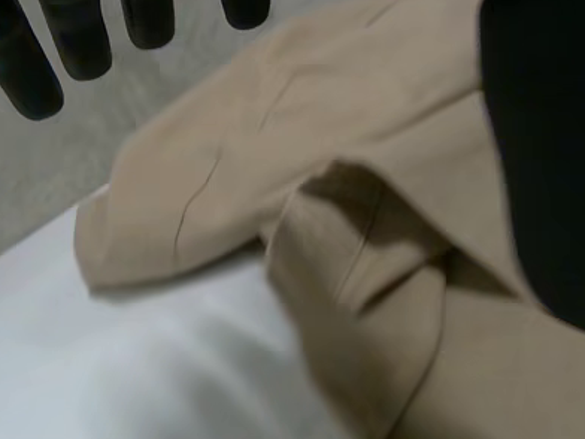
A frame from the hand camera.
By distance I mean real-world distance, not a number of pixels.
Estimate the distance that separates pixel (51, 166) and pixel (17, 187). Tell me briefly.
Around 4.3 cm, point to point.
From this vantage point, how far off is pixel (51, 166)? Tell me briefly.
Close to 63.6 cm.
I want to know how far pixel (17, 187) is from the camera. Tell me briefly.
Roughly 62.0 cm from the viewpoint.
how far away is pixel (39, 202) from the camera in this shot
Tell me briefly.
It's about 63.4 cm away.
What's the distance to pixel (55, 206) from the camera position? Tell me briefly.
It's 64.5 cm away.
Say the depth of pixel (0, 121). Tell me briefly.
Looks like 60.3 cm.
